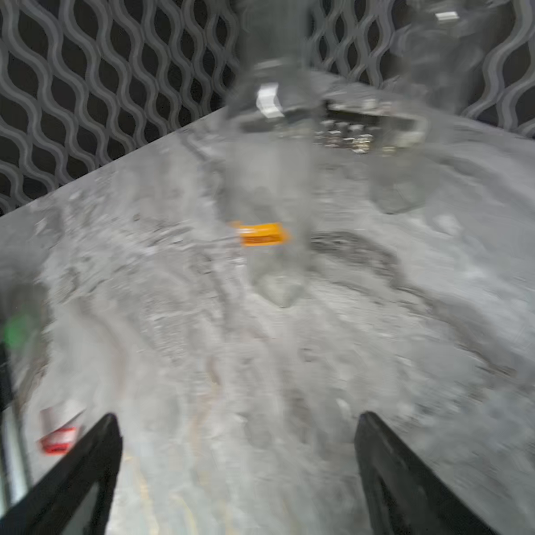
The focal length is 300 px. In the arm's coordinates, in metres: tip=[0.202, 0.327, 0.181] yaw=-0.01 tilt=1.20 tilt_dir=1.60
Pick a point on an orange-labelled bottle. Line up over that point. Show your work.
Orange-labelled bottle: pixel (266, 162)
Going straight down, the gripper lands at: (270, 501)
Error right in the image ≈ 0.014 m
Error up in the image ≈ 0.151 m
Image right, in the arm's axes = (cos(yaw), sin(yaw)) = (cos(-0.01), sin(-0.01)) = (1.000, -0.010)
Image up, in the arm's axes = (-sin(yaw), cos(yaw)) = (0.010, 1.000)
Move = error right * image right + error up * image up = 0.014 * (1.000, -0.010) + 0.151 * (0.010, 1.000) = (0.016, 0.151) m
New position = tip + move = (0.202, 0.327) + (0.016, 0.151) = (0.218, 0.478) m
Length of the move = sqrt(0.016^2 + 0.151^2) = 0.152 m
Lined up already (within 0.02 m)? 0.152 >= 0.02, so no
